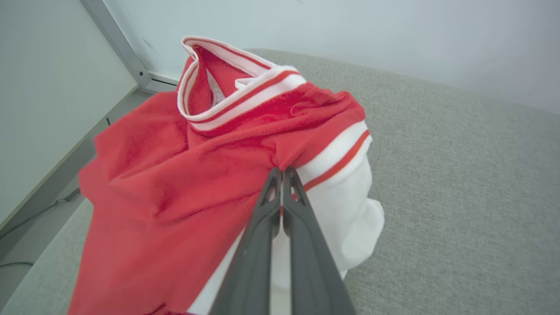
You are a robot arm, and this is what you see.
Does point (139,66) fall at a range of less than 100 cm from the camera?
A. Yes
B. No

A. Yes

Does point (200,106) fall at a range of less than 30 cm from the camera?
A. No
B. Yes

B. Yes

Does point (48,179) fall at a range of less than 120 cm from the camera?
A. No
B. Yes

B. Yes

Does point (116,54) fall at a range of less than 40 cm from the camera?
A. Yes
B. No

B. No

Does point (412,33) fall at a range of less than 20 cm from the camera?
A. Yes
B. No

B. No

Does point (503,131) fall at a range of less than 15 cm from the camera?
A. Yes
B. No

B. No

